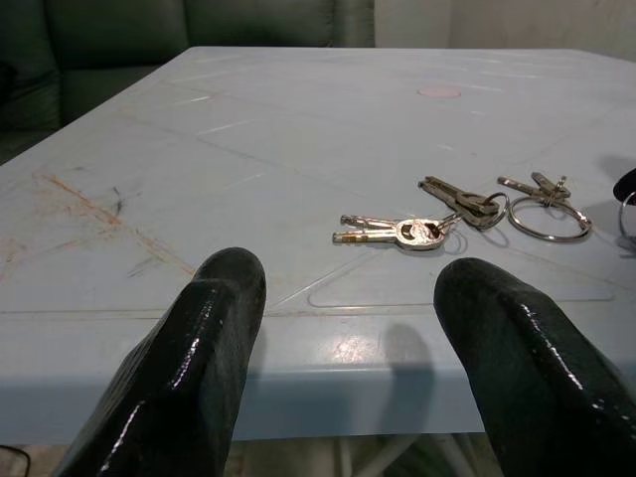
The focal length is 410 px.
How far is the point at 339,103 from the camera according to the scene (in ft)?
1.493

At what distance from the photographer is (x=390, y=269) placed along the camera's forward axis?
0.649ft

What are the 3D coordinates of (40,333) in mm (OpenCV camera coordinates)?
(-115, 39, 165)

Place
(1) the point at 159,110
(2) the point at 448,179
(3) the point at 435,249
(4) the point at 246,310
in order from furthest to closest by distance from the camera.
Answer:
(1) the point at 159,110, (2) the point at 448,179, (3) the point at 435,249, (4) the point at 246,310

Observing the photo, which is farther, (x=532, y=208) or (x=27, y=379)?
(x=532, y=208)

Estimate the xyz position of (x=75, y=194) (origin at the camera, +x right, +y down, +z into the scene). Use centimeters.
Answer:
(-16.5, -2.9, 26.9)

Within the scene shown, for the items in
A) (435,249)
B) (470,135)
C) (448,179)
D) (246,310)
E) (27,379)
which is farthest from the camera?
(470,135)

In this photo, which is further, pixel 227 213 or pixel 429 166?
pixel 429 166

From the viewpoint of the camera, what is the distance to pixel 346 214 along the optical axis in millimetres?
243

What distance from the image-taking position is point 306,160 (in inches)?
12.32

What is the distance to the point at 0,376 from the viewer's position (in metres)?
0.150

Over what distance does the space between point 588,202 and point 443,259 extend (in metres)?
0.119

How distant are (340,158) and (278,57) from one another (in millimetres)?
487

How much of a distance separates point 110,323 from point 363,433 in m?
0.114

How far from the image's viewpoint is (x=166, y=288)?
0.188 m

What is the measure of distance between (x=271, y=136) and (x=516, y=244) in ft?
0.751

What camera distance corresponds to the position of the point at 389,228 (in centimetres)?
22.5

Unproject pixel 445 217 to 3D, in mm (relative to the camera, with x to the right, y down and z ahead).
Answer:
(73, -12, 237)

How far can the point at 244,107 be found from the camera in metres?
0.442

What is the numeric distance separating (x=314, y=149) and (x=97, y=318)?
8.41 inches

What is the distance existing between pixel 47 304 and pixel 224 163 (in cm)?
16.5

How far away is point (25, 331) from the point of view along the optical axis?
16.6 centimetres
